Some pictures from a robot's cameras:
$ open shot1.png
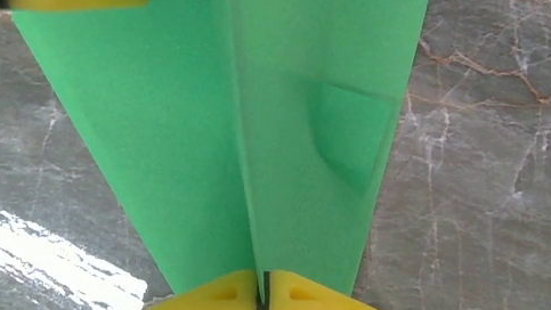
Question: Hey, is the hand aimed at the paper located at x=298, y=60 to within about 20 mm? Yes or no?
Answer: no

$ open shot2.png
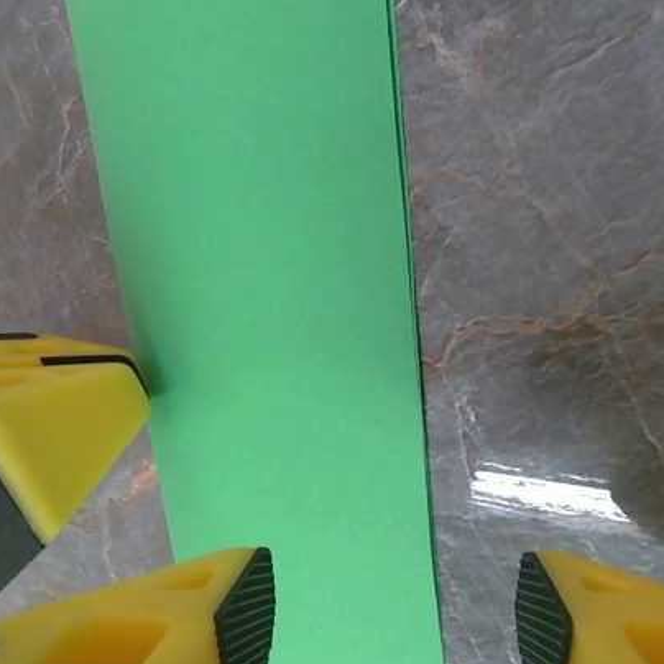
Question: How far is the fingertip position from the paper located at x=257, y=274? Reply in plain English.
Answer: Estimated at 73 mm.

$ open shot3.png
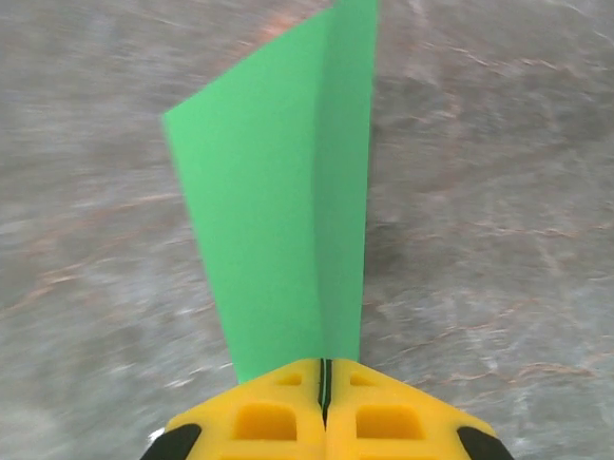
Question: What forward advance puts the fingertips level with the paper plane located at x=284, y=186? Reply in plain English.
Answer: 102 mm in the pointing direction.

